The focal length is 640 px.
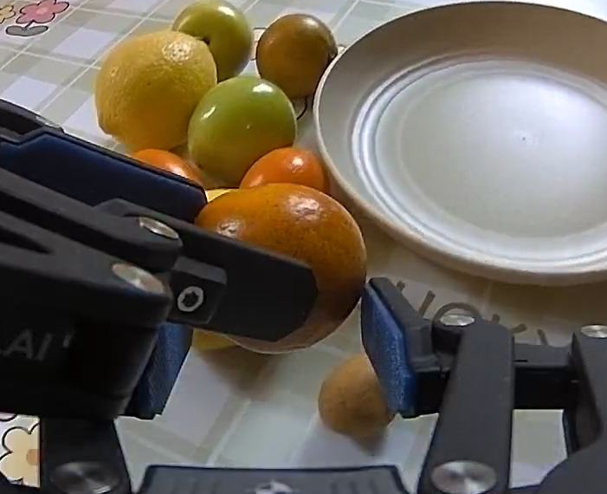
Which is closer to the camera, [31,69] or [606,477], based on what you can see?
[606,477]

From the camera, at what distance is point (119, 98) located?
0.27 metres

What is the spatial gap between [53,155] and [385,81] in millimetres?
241

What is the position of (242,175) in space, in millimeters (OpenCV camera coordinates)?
(-26, -30, 274)

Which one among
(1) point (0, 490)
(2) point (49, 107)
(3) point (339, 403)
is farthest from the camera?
(2) point (49, 107)

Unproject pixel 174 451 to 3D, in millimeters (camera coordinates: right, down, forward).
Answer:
(-42, 70, 209)

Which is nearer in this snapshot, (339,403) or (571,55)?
(339,403)

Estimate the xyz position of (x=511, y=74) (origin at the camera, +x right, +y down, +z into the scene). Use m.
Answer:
(0.111, -0.088, 0.322)

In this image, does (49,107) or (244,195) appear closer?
(244,195)

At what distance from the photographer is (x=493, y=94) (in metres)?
0.31

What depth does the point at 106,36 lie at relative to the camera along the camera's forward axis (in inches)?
15.48

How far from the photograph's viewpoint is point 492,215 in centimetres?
26.3

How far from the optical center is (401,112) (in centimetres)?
30.9

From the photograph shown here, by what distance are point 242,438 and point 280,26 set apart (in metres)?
0.20

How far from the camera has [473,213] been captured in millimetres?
265

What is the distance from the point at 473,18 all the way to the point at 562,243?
15.0 cm

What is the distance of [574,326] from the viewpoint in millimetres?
225

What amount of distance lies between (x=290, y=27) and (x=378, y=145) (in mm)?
76

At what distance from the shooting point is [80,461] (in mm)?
62

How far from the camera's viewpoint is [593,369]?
0.263ft

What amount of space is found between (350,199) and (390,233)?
0.03 m

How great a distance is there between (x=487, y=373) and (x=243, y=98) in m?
0.20

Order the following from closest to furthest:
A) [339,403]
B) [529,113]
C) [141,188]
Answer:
[141,188] < [339,403] < [529,113]
